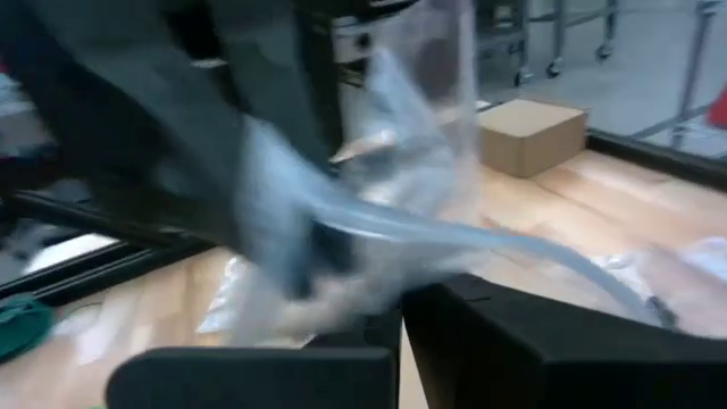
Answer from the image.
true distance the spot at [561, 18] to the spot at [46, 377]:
361 centimeters
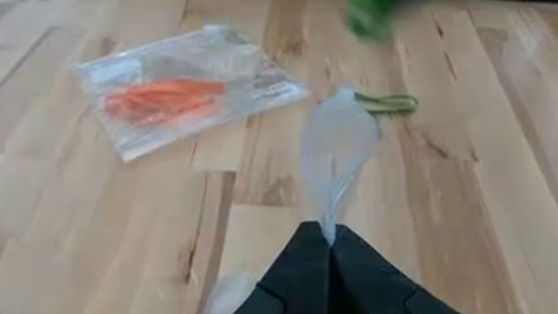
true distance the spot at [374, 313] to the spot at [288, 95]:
37 centimeters
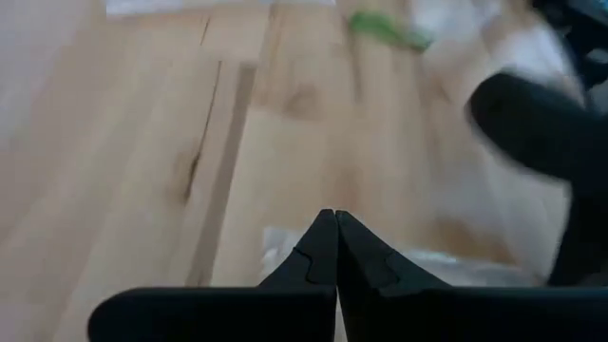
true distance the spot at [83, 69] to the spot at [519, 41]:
44 centimeters
